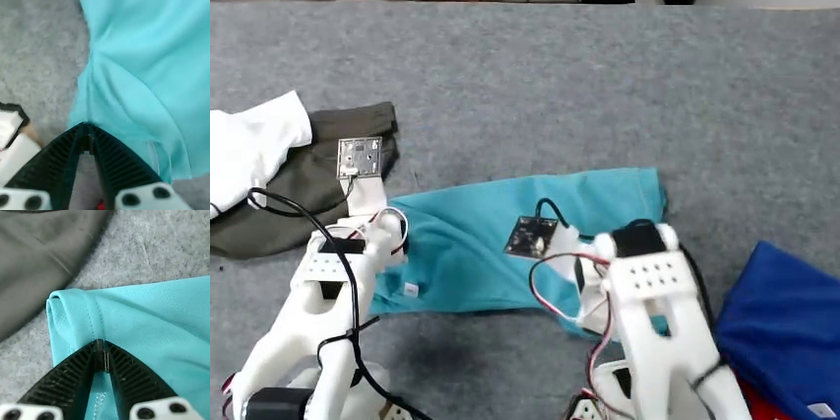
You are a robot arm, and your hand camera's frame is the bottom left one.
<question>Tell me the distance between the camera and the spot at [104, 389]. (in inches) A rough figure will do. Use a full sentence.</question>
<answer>The distance between the lens and the spot at [104, 389] is 5 inches.</answer>
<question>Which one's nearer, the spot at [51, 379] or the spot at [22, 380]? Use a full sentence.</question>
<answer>Looking at the spot at [51, 379] and the spot at [22, 380], the camera sits closer to the spot at [51, 379].</answer>
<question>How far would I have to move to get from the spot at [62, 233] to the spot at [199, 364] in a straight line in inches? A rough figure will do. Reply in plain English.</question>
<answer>Straight-line distance, the spot at [62, 233] to the spot at [199, 364]: 5 inches.</answer>
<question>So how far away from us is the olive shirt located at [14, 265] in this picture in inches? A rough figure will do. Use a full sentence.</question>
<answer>The estimated depth of the olive shirt located at [14, 265] from the camera is 6 inches.</answer>
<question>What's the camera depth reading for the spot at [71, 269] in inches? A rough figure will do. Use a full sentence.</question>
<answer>Relative to the camera, the spot at [71, 269] sits at a depth of 6 inches.</answer>
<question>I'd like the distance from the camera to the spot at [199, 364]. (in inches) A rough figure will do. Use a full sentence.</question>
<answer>The distance from the camera to the spot at [199, 364] is 5 inches.</answer>
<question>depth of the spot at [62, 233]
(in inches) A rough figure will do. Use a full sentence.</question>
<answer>Measured from the camera, the spot at [62, 233] is 6 inches away.</answer>
